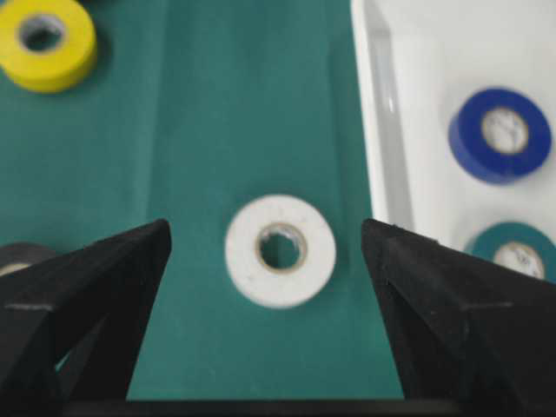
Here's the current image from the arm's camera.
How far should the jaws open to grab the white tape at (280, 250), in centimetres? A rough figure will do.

I'd estimate 7 centimetres.

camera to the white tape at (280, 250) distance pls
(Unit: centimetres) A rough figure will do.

I'd estimate 40 centimetres.

